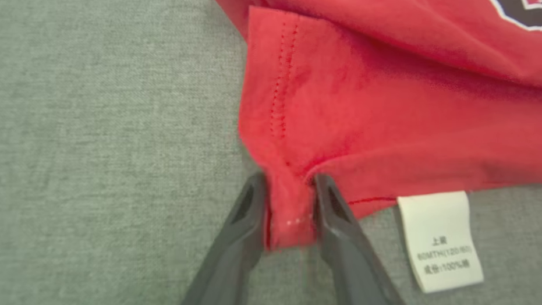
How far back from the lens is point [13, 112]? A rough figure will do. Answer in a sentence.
Point [13, 112] lies at roughly 0.10 m from the camera.

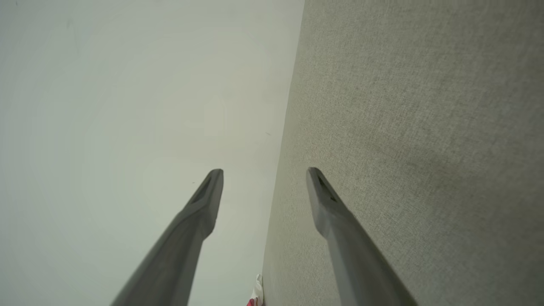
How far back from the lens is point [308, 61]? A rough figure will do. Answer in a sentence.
Point [308, 61] lies at roughly 0.31 m from the camera.

